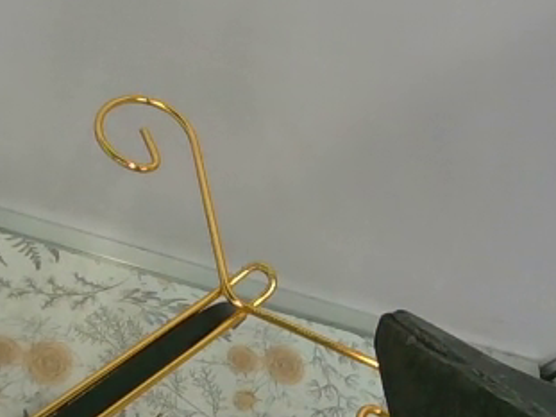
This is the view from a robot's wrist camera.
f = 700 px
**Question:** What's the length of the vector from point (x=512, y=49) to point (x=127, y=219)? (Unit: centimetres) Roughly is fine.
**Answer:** Best guess: 36 cm.

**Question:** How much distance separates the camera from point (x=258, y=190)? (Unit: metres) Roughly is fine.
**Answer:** I'd say 0.61 m.

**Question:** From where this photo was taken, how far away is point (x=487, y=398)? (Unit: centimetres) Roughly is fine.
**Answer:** Depth: 10 cm.

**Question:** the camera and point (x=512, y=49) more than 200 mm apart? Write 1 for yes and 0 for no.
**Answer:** 1

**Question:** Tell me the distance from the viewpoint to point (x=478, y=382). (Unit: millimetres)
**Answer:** Its depth is about 104 mm.

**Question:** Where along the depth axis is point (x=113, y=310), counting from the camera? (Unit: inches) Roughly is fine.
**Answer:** 24 in or so.

